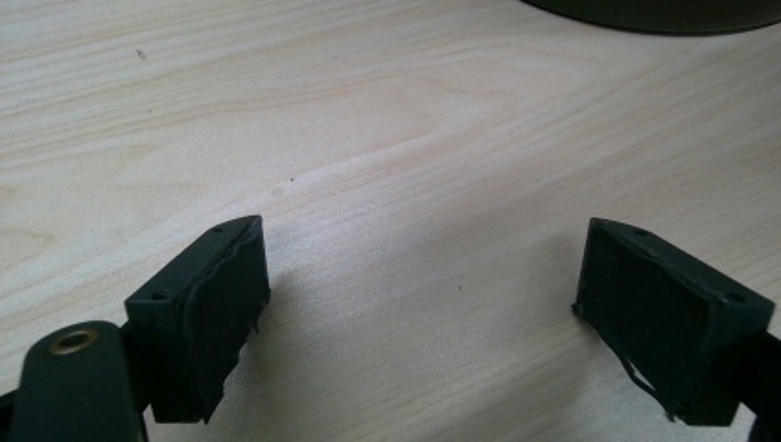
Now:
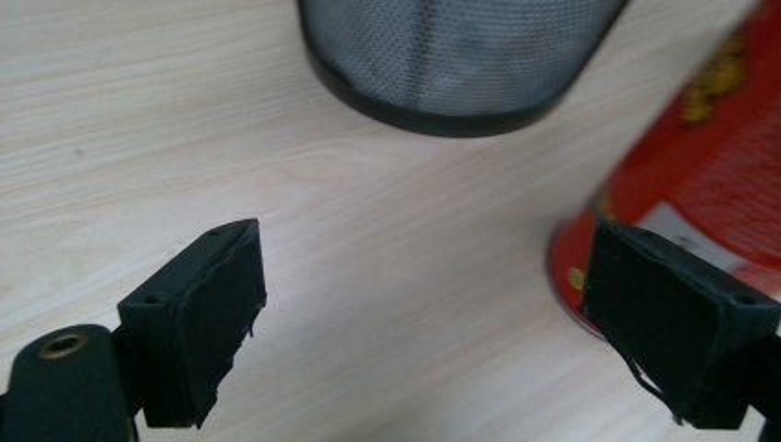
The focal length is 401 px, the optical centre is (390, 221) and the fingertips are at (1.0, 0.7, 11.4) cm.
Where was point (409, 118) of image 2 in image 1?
[601, 9]
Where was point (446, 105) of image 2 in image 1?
out of view
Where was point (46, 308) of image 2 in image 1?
[104, 270]
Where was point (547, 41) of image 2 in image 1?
out of view
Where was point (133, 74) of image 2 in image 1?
out of view
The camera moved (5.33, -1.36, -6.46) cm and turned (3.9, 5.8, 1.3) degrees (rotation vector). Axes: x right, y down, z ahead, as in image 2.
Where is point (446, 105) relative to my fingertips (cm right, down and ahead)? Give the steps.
Match in image 1: out of view, so can't triangulate
Depth ≈ 20.8 cm
Right of the camera = (x − centre x) × depth ÷ focal length = (446 − 390) × 20.8 ÷ 401 = 2.9 cm
Down from the camera = (y − centre y) × depth ÷ focal length = (105 − 221) × 20.8 ÷ 401 = -6.0 cm
From the fingertips = (right, down, depth) − fingertips = (2.9, -6.0, 20.8) − (1.0, 0.7, 11.4) = (1.9, -6.7, 9.4) cm
Between the fingers? no
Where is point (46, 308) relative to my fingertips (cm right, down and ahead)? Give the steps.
Match in image 1: (104, 270)
Lens distortion: small, but there's too little parallax to triangulate reliably
Depth ≈ 16.2 cm
Right of the camera = (x − centre x) × depth ÷ focal length = (46 − 390) × 16.2 ÷ 401 = -13.9 cm
Down from the camera = (y − centre y) × depth ÷ focal length = (308 − 221) × 16.2 ÷ 401 = 3.5 cm
From the fingertips = (right, down, depth) − fingertips = (-13.9, 3.5, 16.2) − (1.0, 0.7, 11.4) = (-14.9, 2.8, 4.8) cm
Between the fingers? no
